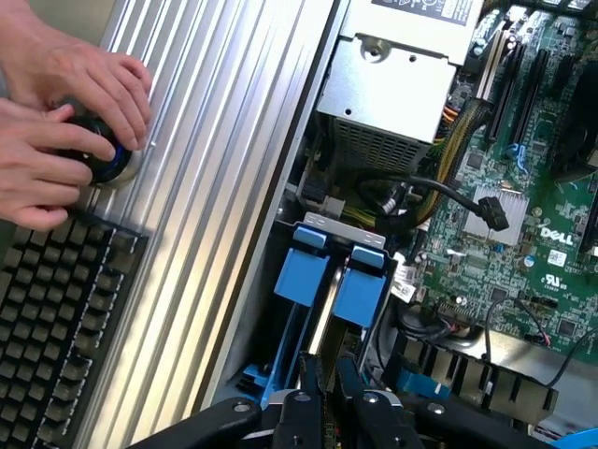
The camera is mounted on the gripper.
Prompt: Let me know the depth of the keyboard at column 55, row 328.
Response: About 0.339 metres

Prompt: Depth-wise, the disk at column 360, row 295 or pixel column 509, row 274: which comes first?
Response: The disk at column 360, row 295

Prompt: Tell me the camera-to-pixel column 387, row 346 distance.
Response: About 0.326 metres

